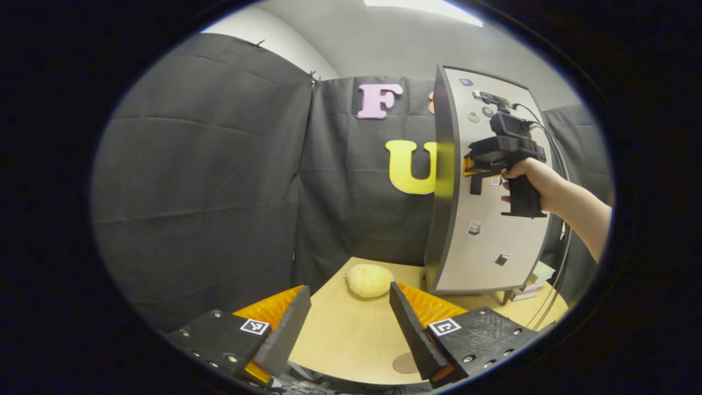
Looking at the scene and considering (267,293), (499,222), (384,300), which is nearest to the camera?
(499,222)

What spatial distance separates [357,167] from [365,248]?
565 millimetres

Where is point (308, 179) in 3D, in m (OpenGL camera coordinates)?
(-0.282, 0.166, -1.153)

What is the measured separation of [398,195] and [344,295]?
663 mm

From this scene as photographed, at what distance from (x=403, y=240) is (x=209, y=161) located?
44.96 inches

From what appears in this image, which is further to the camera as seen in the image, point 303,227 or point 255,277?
point 303,227

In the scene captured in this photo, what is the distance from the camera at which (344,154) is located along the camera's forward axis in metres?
1.074

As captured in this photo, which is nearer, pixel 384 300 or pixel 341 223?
pixel 384 300

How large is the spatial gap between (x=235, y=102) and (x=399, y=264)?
56.26 inches

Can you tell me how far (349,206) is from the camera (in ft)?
3.494

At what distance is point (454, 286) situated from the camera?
1.235 ft

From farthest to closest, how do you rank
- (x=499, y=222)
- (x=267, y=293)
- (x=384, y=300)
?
(x=267, y=293), (x=384, y=300), (x=499, y=222)

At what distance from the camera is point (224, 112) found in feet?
2.029

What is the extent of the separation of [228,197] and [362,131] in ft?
2.926

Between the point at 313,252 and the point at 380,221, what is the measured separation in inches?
21.14

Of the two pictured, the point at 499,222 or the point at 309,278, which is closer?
the point at 499,222

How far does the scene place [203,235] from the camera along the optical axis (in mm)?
595

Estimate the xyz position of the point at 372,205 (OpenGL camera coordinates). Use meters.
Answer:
(0.128, -0.031, -1.020)

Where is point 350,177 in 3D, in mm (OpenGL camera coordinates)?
(3, 162, -1061)

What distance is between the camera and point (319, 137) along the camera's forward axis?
111.9cm

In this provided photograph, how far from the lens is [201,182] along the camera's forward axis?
0.586 meters

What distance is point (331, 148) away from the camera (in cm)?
109.7

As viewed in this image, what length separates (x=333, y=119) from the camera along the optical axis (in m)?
1.096
